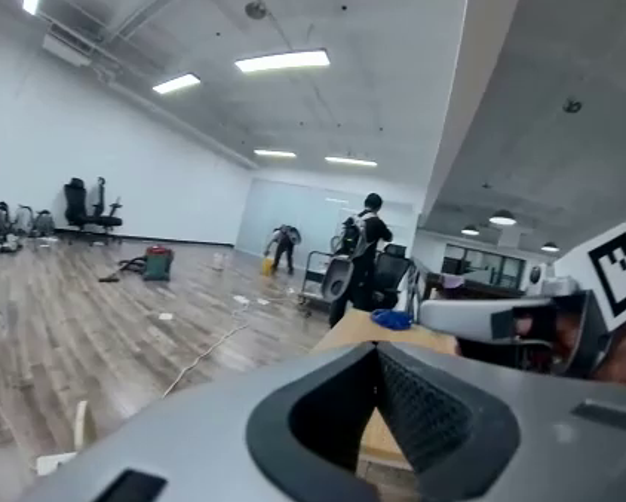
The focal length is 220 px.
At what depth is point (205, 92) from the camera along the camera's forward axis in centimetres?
435.7

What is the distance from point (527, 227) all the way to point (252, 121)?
28.782 feet

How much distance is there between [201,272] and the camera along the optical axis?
384.4cm

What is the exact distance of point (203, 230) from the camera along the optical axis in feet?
20.516

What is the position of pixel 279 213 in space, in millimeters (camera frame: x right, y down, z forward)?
(-955, -1055, 6394)

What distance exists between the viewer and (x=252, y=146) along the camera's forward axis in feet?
20.863

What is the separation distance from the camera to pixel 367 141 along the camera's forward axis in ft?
16.719

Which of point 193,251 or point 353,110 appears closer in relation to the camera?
point 353,110

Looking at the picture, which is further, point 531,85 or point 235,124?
point 235,124

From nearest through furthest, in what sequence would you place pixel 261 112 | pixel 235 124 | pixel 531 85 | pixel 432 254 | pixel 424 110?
pixel 531 85, pixel 424 110, pixel 261 112, pixel 235 124, pixel 432 254

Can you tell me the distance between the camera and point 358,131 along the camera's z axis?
4.718 m

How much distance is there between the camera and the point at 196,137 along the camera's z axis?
530.1cm

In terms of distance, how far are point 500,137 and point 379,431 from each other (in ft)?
14.251

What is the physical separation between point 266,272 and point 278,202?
240.2 centimetres

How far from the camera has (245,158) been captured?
629.1 centimetres

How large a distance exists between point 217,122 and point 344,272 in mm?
5338

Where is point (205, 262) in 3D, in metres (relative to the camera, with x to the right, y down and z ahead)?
(-2.207, 0.242, 4.615)

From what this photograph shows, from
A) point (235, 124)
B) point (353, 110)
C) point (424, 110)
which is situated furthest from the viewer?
point (235, 124)

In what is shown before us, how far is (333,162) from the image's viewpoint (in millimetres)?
5934

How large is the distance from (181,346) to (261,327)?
33.49 inches

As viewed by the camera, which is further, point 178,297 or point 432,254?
point 432,254

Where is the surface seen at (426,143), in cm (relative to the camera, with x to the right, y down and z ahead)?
(248.1, -245.4, 427.9)

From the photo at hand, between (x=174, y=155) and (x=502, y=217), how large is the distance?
7478mm
